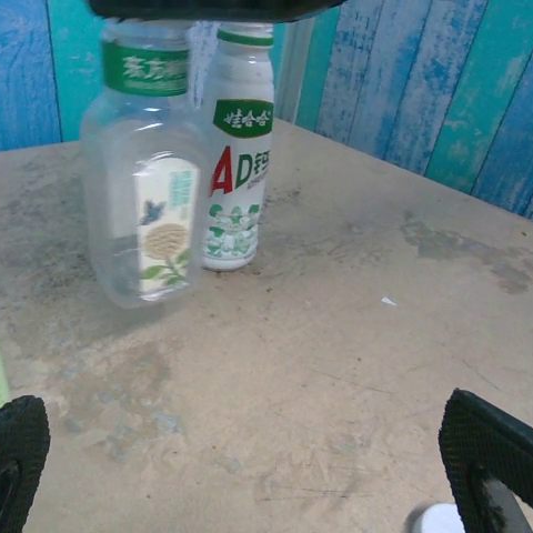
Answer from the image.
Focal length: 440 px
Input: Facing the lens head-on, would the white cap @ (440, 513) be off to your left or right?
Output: left
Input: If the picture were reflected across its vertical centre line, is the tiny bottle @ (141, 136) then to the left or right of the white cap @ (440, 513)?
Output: right
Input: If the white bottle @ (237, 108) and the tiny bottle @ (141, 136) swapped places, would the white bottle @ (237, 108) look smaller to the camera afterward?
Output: no
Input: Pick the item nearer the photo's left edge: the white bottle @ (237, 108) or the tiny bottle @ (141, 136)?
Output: the tiny bottle
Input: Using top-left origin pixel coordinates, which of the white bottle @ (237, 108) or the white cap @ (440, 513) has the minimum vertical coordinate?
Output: the white bottle
